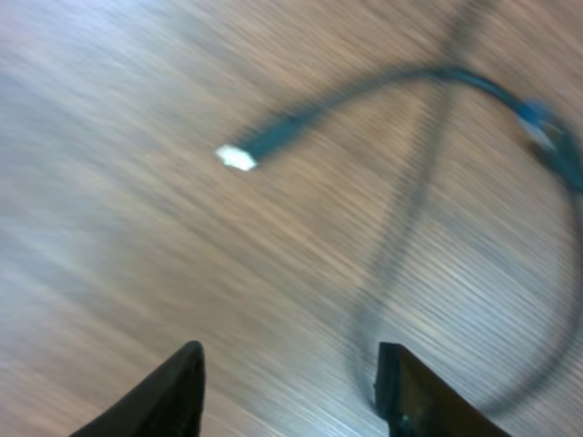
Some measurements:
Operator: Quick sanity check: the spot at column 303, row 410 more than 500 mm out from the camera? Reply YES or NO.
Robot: NO.
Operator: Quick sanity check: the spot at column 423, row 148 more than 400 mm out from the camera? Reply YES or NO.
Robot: NO.
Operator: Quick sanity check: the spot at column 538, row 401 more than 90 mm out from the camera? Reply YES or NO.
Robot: YES.
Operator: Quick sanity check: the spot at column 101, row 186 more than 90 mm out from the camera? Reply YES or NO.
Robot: YES.
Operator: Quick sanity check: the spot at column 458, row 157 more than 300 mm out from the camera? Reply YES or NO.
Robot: NO.
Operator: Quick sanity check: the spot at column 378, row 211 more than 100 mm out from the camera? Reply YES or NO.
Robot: YES.
